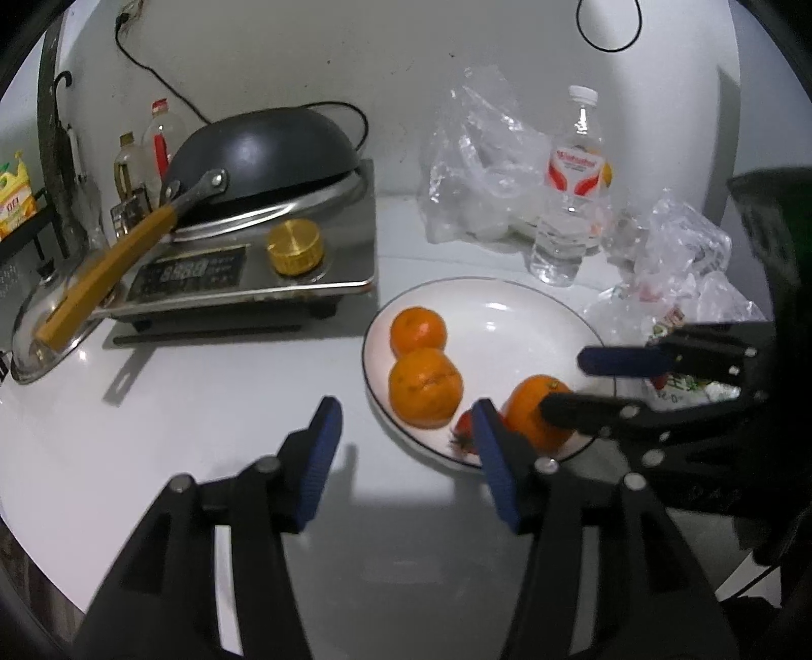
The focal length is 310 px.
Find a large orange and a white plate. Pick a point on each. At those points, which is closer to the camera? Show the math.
Large orange: pixel (424, 381), depth ~ 16.0 cm
White plate: pixel (508, 333), depth ~ 24.7 cm
Depths: 16.0 < 24.7
Closer to the camera: large orange
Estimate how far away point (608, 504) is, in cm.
6.1
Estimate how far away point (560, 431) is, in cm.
14.2
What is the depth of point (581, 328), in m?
0.219
